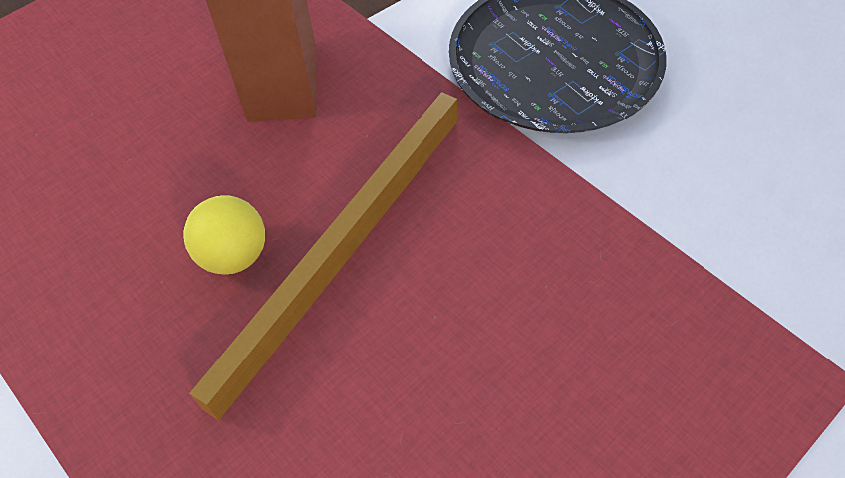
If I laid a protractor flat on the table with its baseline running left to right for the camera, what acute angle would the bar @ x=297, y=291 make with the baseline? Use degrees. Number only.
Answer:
57
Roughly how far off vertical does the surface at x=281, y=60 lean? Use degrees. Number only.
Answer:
0
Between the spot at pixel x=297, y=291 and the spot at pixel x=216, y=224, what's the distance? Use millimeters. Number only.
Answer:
54
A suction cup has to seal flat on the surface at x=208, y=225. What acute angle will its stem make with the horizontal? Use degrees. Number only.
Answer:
69
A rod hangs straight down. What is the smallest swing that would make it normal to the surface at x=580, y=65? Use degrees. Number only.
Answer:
0
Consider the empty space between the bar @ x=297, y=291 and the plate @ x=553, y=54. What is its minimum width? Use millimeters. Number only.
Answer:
14
